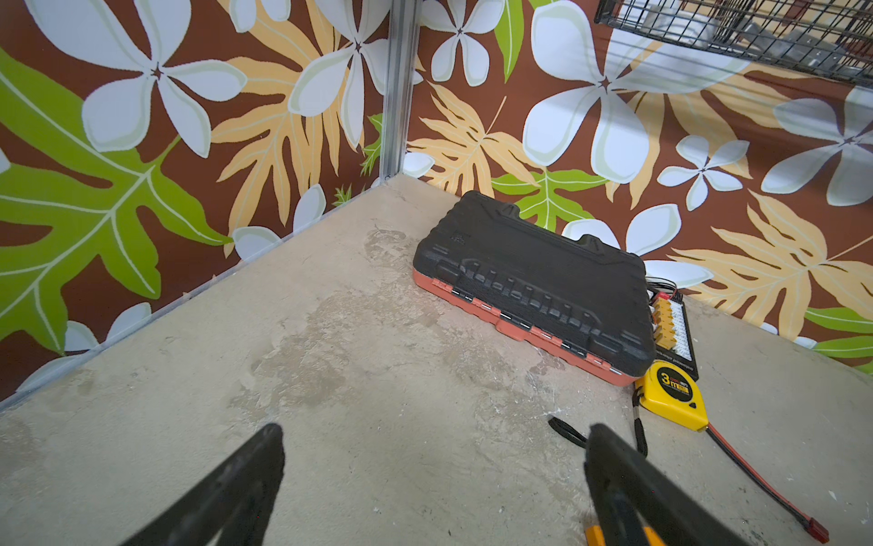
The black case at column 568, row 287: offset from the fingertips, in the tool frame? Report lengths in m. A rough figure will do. 0.15 m to the right, 0.08 m down, 0.24 m forward
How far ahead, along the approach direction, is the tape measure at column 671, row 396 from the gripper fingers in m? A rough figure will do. 0.15 m
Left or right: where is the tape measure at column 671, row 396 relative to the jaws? right
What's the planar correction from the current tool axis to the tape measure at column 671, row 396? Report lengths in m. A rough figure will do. 0.24 m to the right, 0.15 m down
